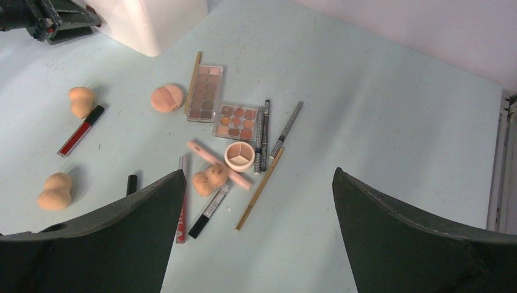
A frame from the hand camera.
**Question:** If you widened the canvas to add room next to the round compact at pixel (239,154) on the side away from the makeup at pixel (88,122), which edge would you extend, left or right?
**Answer:** right

**Question:** Pick the item nearer the photo's left edge: the pencil at pixel (278,155) or the makeup at pixel (88,122)?
**Answer:** the makeup

